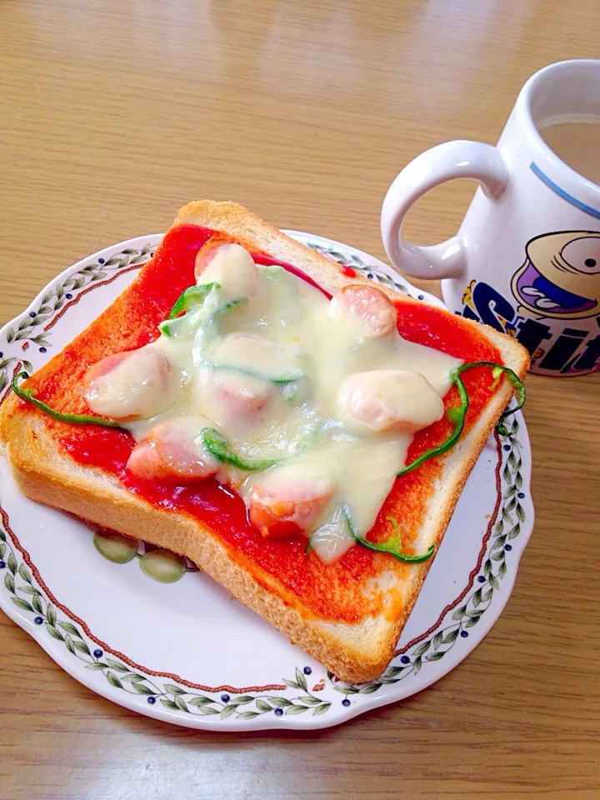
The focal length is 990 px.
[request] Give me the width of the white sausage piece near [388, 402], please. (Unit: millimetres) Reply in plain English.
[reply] That'd be about 15 mm.
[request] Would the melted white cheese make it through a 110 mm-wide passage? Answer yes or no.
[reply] Yes.
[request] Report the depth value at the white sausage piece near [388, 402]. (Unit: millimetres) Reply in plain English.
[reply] The white sausage piece near [388, 402] sits about 237 mm away.
